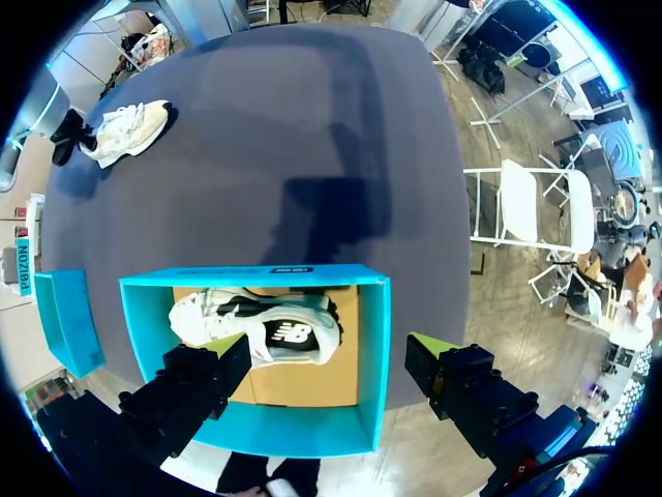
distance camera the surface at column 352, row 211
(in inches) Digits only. 14
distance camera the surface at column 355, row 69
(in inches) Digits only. 14
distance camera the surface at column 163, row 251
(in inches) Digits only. 14
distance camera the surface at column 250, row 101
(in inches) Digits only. 13
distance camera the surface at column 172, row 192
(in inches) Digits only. 13
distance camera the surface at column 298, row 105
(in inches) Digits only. 14
